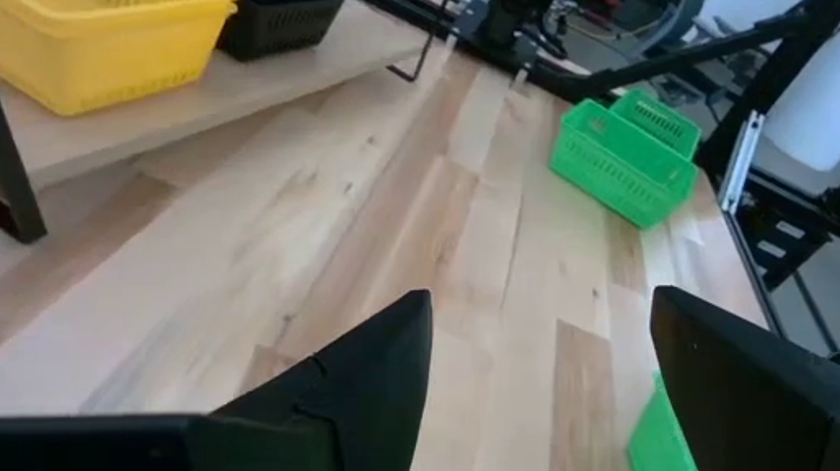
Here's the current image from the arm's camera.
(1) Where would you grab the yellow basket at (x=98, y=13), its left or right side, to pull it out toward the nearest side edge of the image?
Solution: left
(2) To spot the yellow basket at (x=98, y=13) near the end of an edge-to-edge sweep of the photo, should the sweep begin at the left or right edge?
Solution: right
